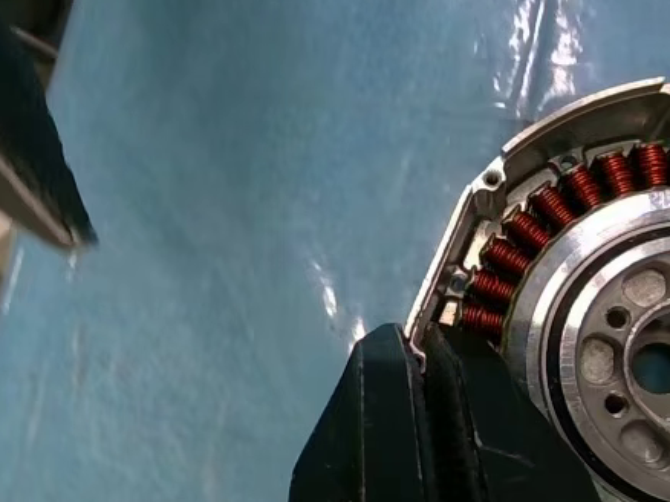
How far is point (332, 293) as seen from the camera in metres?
0.15

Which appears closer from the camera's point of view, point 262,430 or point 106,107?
point 262,430

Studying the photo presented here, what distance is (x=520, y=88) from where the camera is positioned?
14.6cm

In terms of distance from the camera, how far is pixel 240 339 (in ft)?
0.50

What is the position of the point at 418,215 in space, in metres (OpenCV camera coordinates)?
(0.020, -0.008, 0.146)

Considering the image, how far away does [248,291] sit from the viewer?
0.505 feet

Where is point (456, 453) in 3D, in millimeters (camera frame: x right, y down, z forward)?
(14, 24, 68)

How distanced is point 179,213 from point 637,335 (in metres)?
0.11

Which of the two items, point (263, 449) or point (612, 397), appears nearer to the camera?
point (612, 397)

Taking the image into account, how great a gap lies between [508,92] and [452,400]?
94 millimetres

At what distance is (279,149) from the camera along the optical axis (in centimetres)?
15.7

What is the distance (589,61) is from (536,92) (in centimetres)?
1.4

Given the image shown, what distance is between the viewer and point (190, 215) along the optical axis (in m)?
0.16

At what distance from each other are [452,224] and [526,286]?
0.02m

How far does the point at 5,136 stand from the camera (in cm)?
7.4

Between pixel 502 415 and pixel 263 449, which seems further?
pixel 263 449

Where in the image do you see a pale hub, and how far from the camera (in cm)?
[656,372], 10.7 cm

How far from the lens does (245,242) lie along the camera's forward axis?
156 millimetres
